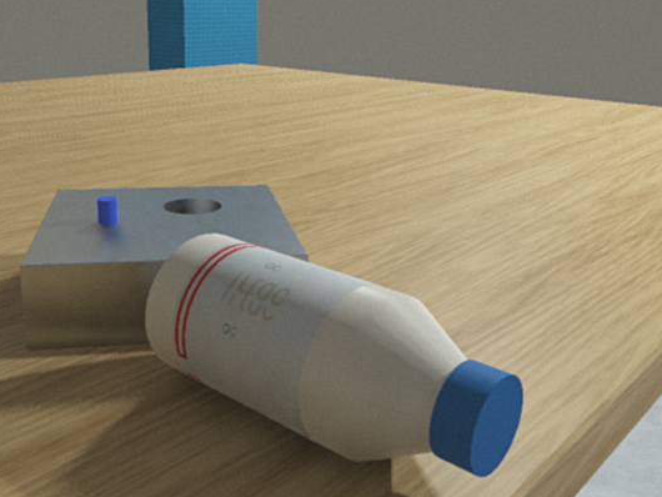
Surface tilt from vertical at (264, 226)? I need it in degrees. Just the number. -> 90
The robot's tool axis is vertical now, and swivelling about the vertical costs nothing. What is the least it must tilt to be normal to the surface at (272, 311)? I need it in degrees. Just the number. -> 45
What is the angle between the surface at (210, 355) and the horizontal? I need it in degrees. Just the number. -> 88
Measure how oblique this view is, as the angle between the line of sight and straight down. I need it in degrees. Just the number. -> 71
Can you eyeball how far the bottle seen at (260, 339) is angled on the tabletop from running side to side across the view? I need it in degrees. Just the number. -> 40
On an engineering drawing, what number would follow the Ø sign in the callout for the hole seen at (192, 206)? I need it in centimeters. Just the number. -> 3.0
